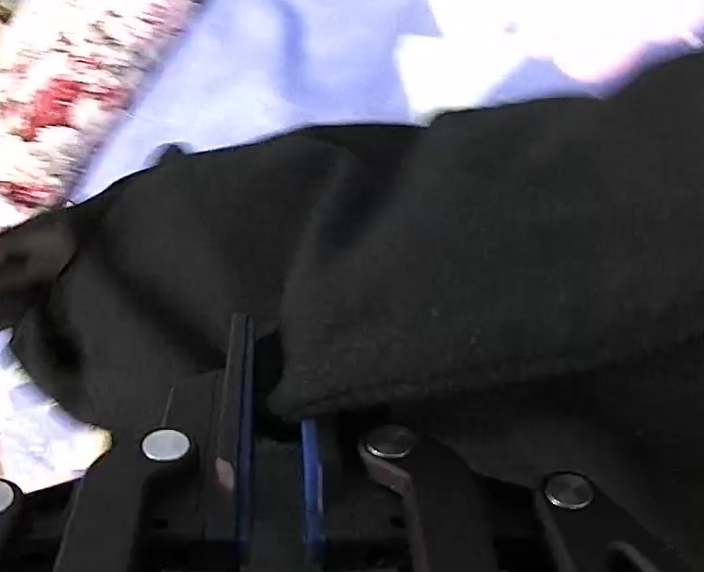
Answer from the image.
Which is closer: the point at x=605, y=74, the point at x=220, y=494?
the point at x=220, y=494

Which is closer: the point at x=669, y=48, the point at x=112, y=568?
the point at x=112, y=568

Which is closer: the point at x=156, y=488, the point at x=152, y=51?
the point at x=156, y=488

For this image, determine the depth of the point at x=527, y=348. Report lengths in millimeters.
109 mm

